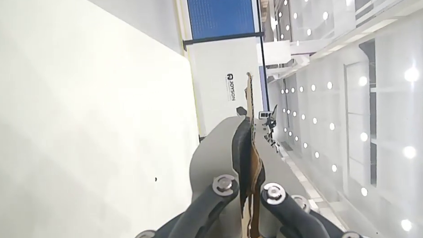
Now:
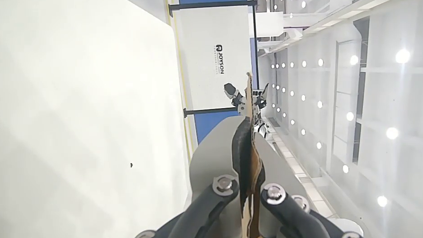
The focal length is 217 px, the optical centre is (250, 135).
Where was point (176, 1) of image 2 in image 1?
[189, 37]
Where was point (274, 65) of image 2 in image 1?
[284, 90]
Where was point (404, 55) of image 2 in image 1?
[413, 74]
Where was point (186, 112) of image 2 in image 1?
[200, 138]
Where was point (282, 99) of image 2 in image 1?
[294, 123]
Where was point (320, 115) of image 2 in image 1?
[333, 137]
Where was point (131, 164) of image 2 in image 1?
[155, 179]
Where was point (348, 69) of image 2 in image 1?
[357, 91]
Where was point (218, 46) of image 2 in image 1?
[229, 75]
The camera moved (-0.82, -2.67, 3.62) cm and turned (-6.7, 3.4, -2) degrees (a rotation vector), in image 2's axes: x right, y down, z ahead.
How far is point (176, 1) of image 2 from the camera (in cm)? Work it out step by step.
Same point in image 1: (189, 37)
Lens distortion: small
With the camera's turn undone = (189, 37) rotated by (6.7, -3.4, 2) degrees = (175, 0)
Shift in x = 175 - 176 = -1 px, too small to triangulate
Depth by eye ~ 287.0 cm
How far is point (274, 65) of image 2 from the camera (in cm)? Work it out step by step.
Same point in image 1: (284, 90)
Lens distortion: small
With the camera's turn undone = (284, 90) rotated by (6.7, -3.4, 2) degrees = (274, 64)
Shift in y = 64 - 65 = -1 px, too small to triangulate
Depth by eye ~ 773.4 cm
